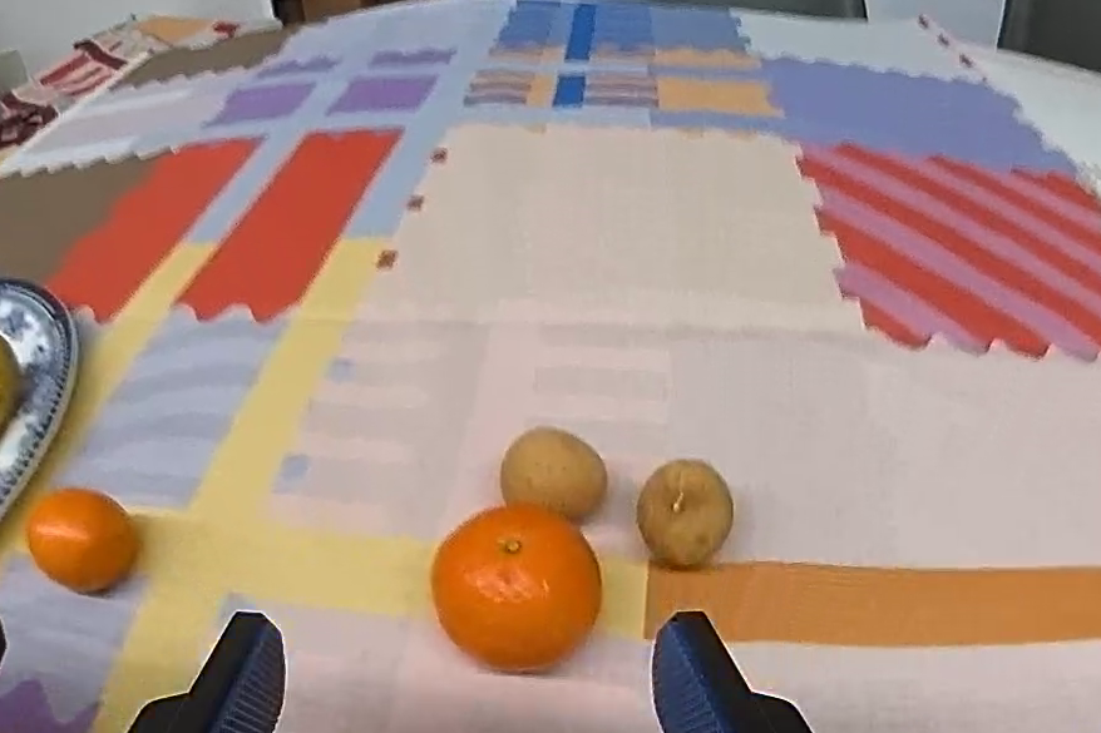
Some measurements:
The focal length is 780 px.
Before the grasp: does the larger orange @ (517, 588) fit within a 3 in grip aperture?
yes
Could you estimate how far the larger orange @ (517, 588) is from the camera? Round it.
7 in
